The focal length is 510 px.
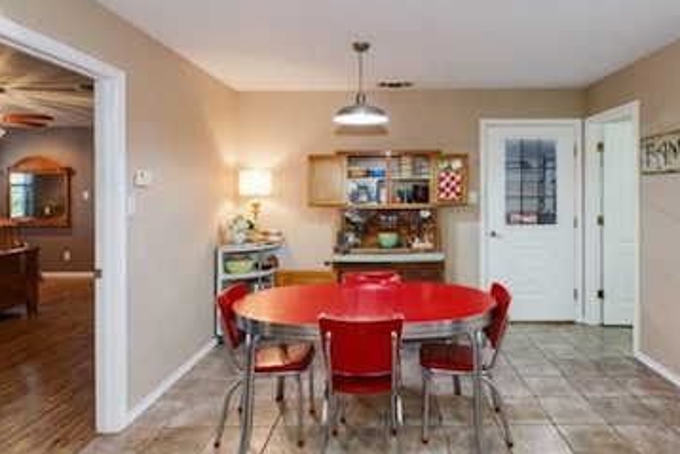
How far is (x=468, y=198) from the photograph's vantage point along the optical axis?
15.9ft

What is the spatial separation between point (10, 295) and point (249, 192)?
2930mm

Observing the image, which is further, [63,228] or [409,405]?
[63,228]

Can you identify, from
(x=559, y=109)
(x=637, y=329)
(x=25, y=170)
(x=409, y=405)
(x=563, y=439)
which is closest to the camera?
(x=563, y=439)

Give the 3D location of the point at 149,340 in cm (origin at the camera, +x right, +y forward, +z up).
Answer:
(-117, 348, -72)

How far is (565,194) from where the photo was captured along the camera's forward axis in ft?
15.5

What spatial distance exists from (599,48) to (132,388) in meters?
3.77

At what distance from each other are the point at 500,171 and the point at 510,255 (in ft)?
2.75

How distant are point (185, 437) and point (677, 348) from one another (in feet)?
10.3

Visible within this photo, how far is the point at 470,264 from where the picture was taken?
16.2 feet

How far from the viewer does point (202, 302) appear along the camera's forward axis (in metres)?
4.41

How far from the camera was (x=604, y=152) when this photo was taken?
4.56 m

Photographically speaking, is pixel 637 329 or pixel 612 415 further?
pixel 637 329

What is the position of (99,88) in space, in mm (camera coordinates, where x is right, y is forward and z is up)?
(-1299, 3099, 776)

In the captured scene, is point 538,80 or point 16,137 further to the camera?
point 16,137

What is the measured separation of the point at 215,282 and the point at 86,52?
2287mm

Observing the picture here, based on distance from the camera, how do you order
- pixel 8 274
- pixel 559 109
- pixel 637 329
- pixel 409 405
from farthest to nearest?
1. pixel 8 274
2. pixel 559 109
3. pixel 637 329
4. pixel 409 405

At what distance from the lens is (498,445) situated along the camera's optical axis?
2.56 m

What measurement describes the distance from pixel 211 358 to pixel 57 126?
20.8 ft

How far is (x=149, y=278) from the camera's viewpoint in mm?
3487

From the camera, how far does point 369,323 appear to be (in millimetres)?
2133

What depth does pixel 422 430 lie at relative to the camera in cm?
276

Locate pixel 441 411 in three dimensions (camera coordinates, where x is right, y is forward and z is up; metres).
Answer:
(0.64, 3.04, -1.12)
